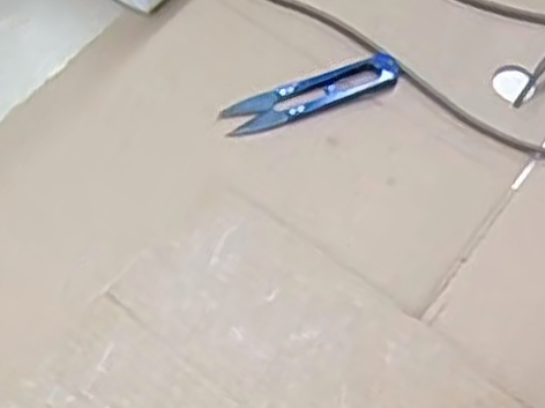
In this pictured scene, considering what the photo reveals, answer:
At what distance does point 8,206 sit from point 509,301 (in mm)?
258

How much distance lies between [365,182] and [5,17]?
231 millimetres

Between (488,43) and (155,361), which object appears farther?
(488,43)

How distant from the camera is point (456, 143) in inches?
19.75

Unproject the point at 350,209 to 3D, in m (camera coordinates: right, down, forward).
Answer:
(0.040, 0.003, 0.476)

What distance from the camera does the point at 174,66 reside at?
51.9 centimetres

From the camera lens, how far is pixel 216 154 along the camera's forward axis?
491 millimetres

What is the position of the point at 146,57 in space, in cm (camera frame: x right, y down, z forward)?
(-7.1, -8.3, 52.3)

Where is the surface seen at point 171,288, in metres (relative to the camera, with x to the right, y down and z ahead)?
(-0.049, 0.041, 0.451)

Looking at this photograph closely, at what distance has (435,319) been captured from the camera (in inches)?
17.64

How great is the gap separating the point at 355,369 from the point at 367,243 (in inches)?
2.66

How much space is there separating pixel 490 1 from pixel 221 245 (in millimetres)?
225

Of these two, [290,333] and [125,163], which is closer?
[290,333]

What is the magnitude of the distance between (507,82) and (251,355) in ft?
0.72

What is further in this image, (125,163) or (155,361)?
(125,163)

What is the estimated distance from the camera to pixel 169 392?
42.5cm

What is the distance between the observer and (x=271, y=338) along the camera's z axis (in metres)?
0.44

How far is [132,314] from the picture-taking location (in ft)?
1.46

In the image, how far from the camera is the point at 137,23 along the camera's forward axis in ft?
1.76

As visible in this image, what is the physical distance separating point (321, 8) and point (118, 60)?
0.12 m

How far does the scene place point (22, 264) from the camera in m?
0.46
